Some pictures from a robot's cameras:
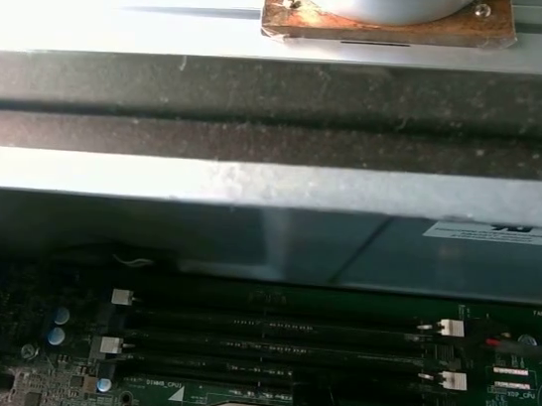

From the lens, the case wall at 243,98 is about 46 millimeters away.
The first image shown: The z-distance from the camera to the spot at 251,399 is 170 millimeters.
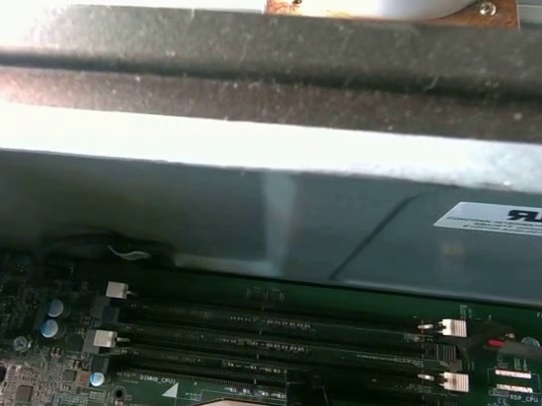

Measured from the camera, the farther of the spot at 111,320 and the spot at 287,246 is the spot at 111,320.
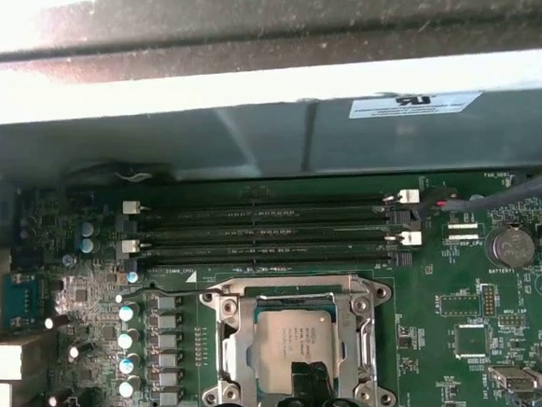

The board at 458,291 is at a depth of 196 millimeters.
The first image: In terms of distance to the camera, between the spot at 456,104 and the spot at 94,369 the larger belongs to the spot at 94,369.
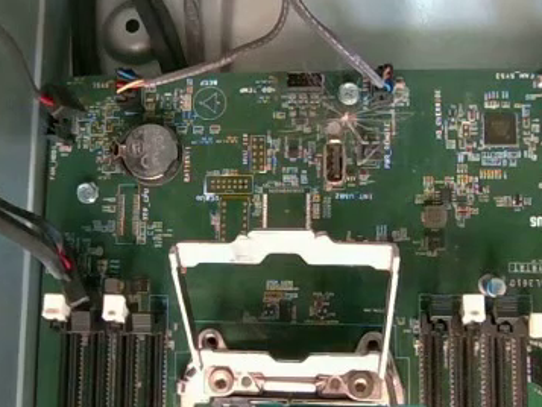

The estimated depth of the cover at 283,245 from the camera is 158 millimeters.
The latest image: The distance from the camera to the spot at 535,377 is 187 millimeters.
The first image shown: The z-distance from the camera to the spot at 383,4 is 237 millimeters.
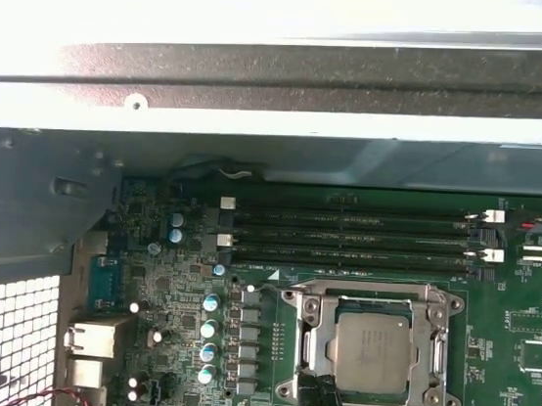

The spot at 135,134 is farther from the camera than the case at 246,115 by 65 millimeters.
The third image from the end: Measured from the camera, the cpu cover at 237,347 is 185 millimeters away.
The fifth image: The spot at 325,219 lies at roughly 223 millimeters from the camera.
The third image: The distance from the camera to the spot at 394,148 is 151 millimeters.
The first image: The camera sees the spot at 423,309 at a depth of 181 millimeters.
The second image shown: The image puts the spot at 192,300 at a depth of 177 millimeters.
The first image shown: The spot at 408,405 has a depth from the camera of 168 millimeters.
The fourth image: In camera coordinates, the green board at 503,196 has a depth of 207 millimeters.
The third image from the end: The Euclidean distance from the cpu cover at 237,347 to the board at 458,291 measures 119 millimeters.
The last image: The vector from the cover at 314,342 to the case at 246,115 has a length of 165 millimeters.
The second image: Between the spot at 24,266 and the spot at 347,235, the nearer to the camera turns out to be the spot at 347,235.
